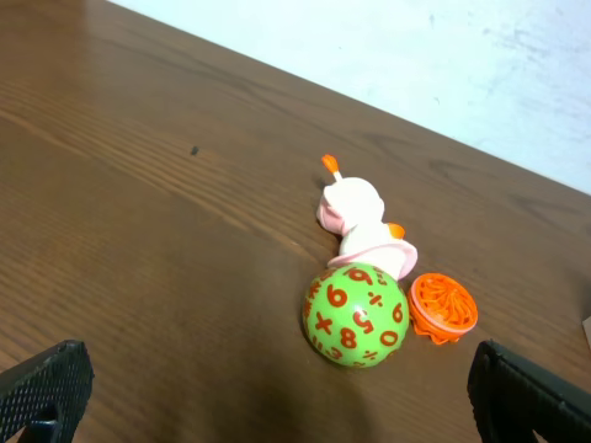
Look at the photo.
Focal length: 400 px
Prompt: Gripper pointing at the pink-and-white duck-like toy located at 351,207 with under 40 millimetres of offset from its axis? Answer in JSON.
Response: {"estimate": false}

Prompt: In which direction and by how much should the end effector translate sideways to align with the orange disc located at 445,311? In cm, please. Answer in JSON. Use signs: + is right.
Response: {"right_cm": 12.5}

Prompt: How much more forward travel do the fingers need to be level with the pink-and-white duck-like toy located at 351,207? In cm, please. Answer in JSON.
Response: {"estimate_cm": 22.9}

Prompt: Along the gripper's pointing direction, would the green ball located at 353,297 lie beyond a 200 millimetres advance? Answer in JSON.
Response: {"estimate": false}

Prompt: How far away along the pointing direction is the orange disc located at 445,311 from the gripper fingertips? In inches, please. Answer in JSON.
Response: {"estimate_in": 6.4}

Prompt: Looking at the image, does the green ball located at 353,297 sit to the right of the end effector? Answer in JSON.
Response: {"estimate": true}

